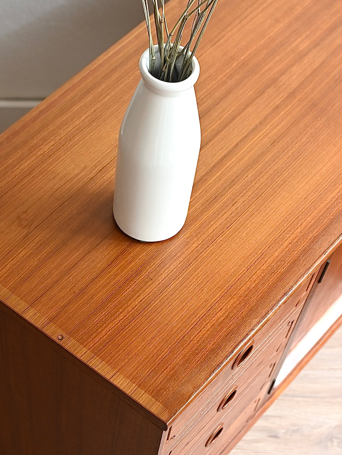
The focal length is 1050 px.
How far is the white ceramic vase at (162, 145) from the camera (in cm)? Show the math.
Endpoints: (194, 56), (164, 239)
Real span ≈ 20.8 cm
Span in pixels = √((194 − 164)² + (239 − 56)²) = 185 px
Distance = focal length × real span / span in pixels = 1050 × 20.8 / 185 = 118.1 cm
